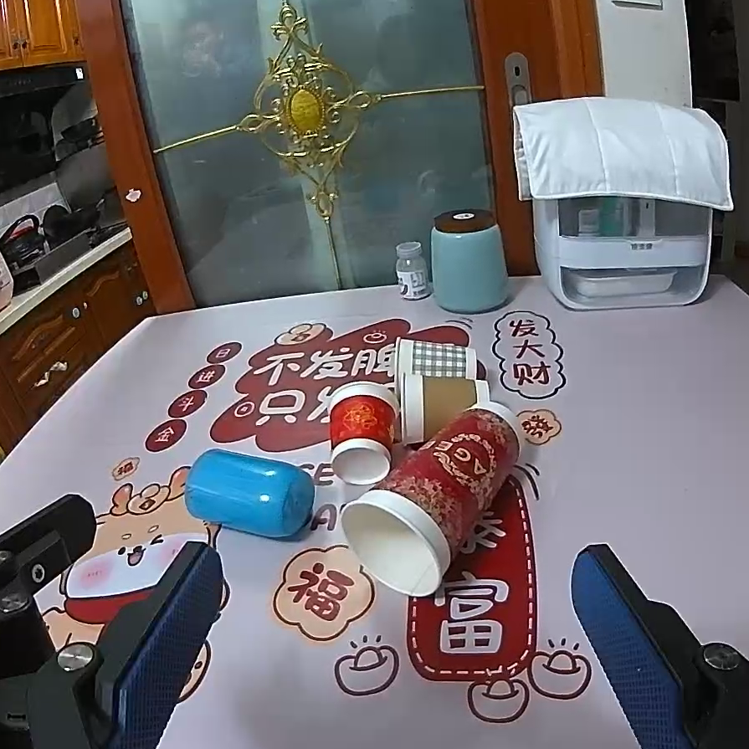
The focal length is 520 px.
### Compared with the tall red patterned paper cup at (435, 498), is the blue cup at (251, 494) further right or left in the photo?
Left.

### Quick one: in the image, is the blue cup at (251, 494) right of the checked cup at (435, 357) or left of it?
Left.

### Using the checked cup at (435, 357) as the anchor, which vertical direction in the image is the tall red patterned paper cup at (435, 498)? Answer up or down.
Down.

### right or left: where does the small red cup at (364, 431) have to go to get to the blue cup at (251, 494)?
Left.

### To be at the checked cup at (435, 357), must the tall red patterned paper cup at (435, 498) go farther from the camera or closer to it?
Farther.

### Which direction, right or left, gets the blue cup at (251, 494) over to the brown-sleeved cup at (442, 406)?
Right.

